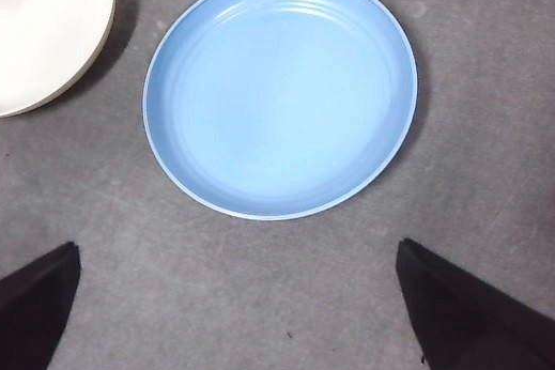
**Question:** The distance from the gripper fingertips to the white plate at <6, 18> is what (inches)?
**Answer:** 16.8 in

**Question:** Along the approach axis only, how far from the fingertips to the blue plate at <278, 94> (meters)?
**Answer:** 0.256 m

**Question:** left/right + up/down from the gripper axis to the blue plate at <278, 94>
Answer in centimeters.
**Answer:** 3.1 cm to the right; 2.9 cm down

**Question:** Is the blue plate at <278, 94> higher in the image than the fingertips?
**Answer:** yes

